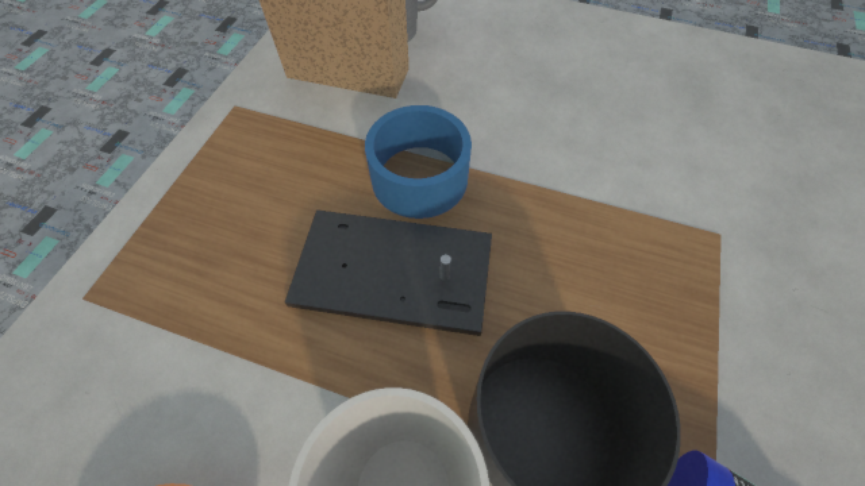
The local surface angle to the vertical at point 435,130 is 0 degrees.
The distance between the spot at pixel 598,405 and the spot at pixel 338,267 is 22.1 centimetres.
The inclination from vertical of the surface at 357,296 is 90 degrees.
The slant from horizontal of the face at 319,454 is 88 degrees.
